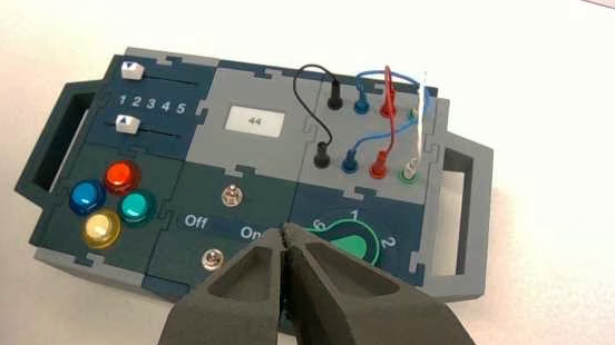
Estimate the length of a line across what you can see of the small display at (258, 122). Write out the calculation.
Actual size ≈ 4.8 cm
Edges: (228, 117), (282, 126)
Size in pixels = √((282 - 228)² + (126 - 117)²) = 55 px
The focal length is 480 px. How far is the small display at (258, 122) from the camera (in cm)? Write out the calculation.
Depth = focal length · actual size / size in pixels = 480 · 4.8 / 55 = 41.9 cm
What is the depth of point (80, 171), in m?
0.416
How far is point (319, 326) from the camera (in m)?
0.100
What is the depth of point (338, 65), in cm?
52.6
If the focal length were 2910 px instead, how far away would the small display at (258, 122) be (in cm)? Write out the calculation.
Depth = focal length · actual size / size in pixels = 2910 · 4.8 / 55 = 254.0 cm
